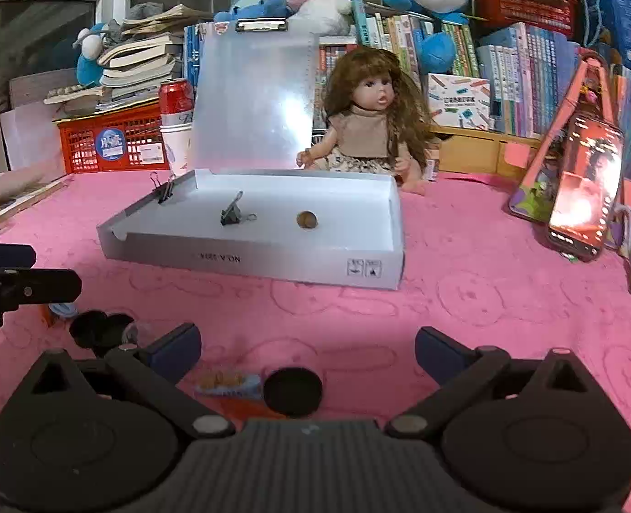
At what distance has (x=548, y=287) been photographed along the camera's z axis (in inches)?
10.53

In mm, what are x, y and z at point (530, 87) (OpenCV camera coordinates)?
(408, -314, 490)

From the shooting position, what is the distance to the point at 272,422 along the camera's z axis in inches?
2.26

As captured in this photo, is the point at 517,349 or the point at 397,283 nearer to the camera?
the point at 517,349

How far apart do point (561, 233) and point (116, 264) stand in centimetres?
48.2

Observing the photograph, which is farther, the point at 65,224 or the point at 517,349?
the point at 65,224

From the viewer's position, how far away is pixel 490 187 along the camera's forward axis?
1.735 feet

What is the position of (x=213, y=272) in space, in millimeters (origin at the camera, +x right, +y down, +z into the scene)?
(-90, 15, 290)

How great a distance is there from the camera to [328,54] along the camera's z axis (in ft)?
1.770

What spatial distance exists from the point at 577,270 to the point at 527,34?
471mm

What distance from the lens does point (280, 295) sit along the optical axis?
26.5cm

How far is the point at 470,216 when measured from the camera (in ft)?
1.361

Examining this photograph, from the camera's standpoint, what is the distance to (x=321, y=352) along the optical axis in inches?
8.43

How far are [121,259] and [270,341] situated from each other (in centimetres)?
19.5

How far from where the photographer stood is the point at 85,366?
2.89 inches

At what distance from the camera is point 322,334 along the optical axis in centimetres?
22.8

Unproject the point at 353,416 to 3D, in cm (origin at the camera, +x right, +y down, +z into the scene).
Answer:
(2.1, 8.7, 17.0)

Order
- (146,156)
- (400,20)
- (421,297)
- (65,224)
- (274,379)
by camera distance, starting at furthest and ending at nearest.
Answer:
1. (146,156)
2. (400,20)
3. (65,224)
4. (421,297)
5. (274,379)

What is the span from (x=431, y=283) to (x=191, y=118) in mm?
506

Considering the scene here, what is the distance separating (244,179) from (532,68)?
1.876 ft

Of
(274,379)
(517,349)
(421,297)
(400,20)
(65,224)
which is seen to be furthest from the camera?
(400,20)

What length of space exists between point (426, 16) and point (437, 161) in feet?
1.009

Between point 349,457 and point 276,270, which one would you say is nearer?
point 349,457
